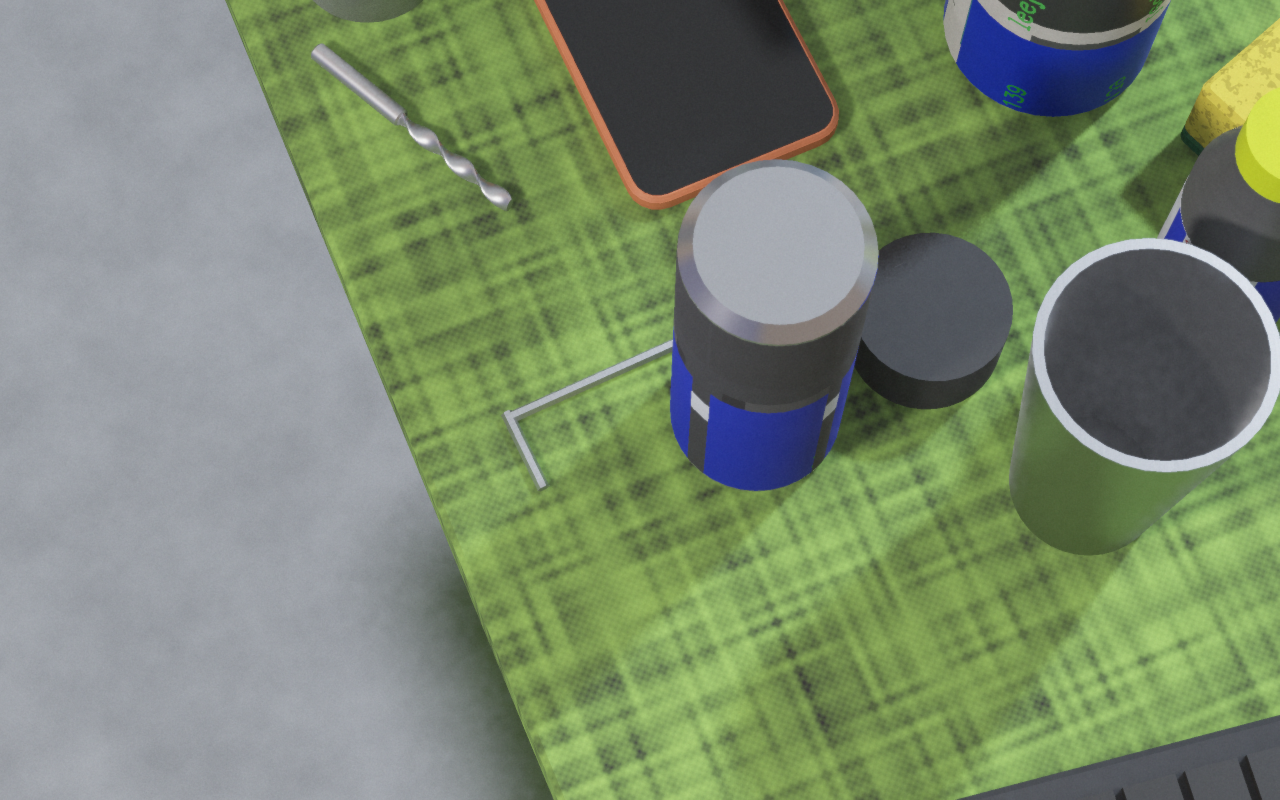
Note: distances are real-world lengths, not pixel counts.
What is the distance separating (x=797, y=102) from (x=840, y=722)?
202mm

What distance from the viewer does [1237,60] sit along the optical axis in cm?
77.4

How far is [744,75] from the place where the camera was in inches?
31.59

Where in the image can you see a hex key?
(565, 394)

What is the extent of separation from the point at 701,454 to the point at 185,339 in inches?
31.19

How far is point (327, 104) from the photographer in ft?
2.650

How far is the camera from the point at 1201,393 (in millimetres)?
711

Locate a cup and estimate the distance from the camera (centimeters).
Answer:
(1138,389), 74.1 centimeters

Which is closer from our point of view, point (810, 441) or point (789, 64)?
point (810, 441)

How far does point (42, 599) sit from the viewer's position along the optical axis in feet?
4.677

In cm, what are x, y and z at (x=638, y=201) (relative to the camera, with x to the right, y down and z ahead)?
(0.0, -6.4, 79.3)

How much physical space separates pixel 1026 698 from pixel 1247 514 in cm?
9.2

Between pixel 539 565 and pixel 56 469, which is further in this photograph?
pixel 56 469

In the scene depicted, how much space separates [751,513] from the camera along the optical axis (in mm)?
761

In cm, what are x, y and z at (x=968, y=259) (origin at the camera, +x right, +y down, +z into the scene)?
(10.1, -4.3, 76.1)

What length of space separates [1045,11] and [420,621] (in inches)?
30.16

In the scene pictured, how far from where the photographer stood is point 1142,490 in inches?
26.32

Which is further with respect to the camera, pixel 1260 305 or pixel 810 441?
pixel 810 441

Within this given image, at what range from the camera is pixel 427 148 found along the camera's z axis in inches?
31.49
